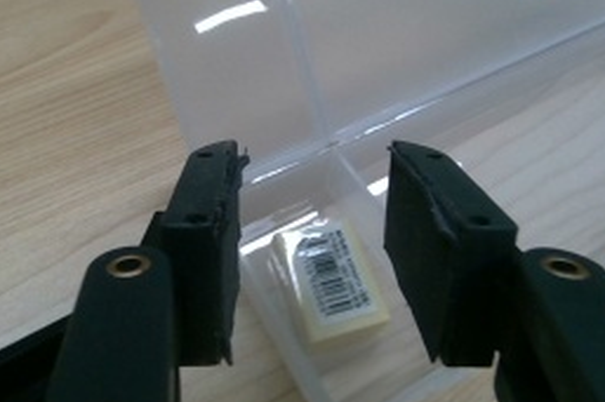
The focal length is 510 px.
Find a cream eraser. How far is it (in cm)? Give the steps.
Position in the image: (330, 290)
Endpoints: (308, 229), (350, 338)
Size in pixels = √((350 - 308)² + (338 - 229)²) = 117 px
True size ≈ 3.4 cm
Depth = focal length · true size / size in pixels = 510 · 3.4 / 117 = 14.8 cm
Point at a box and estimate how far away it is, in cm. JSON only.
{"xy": [431, 10], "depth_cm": 17.3}
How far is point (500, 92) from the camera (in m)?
0.202
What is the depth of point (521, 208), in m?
0.171
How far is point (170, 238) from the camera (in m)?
0.076
